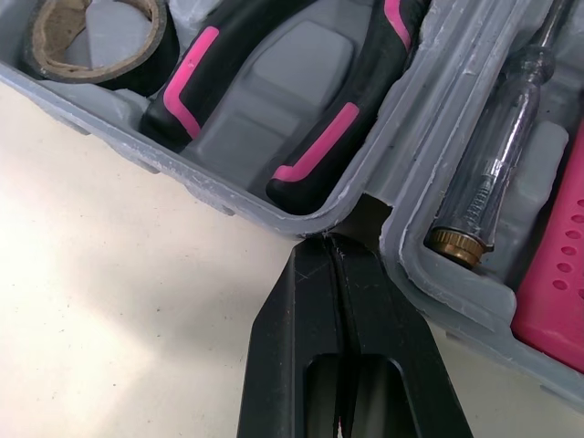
Find the tape roll. Give the pixel, then the depth in cm. If something is missing from the image, reply "can't see it".
Answer: (129, 77), 10 cm
Farther one, point (360, 421) or point (560, 65)?
Answer: Point (560, 65)
Estimate how far from the lens point (105, 337) is.
Answer: Approximately 10 cm
